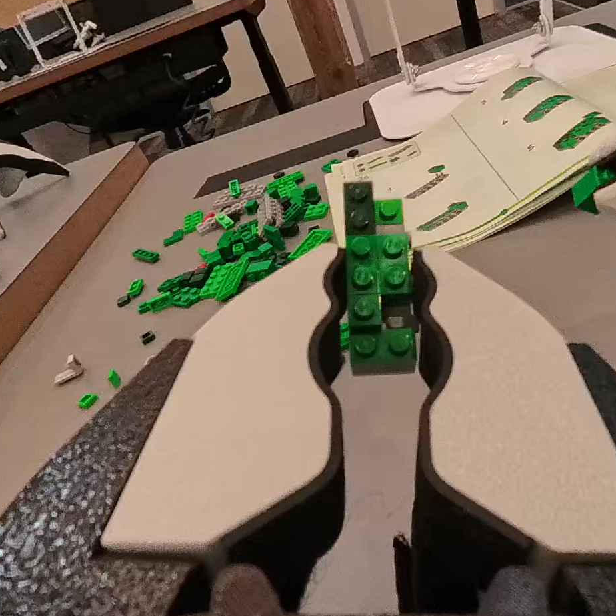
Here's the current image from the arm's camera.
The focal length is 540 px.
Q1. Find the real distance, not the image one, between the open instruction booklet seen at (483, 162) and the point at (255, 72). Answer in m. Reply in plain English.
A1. Roughly 3.865 m in a straight line.

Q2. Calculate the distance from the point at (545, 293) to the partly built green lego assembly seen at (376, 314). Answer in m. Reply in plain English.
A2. Somewhere around 0.148 m.

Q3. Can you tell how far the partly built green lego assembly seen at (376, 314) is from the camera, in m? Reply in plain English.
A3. It's roughly 0.125 m from the lens.

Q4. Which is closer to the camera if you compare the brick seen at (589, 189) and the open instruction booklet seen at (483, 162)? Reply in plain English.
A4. That's the brick.

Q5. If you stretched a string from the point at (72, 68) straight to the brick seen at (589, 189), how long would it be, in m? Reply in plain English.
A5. My estimate is 1.823 m.

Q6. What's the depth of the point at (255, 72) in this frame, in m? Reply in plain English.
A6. 3.838 m, roughly.

